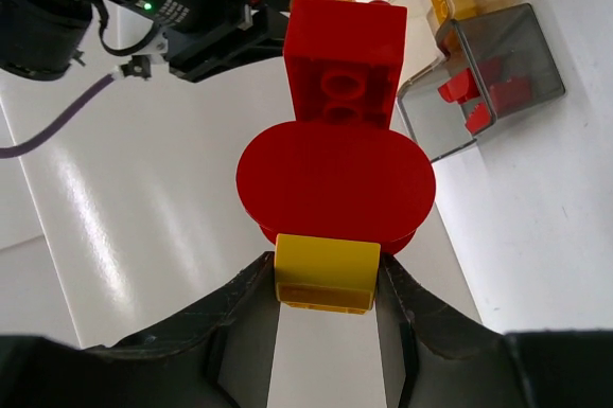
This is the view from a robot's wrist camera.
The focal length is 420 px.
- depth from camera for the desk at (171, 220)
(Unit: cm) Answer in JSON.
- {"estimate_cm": 58.1}
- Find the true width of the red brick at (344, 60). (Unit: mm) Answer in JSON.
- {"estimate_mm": 31}
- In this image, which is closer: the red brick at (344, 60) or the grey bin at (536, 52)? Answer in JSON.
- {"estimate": "red brick"}
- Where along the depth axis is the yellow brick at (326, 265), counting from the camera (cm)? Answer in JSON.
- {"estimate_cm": 12.7}
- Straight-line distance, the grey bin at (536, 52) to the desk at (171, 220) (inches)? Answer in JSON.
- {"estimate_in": 19.3}
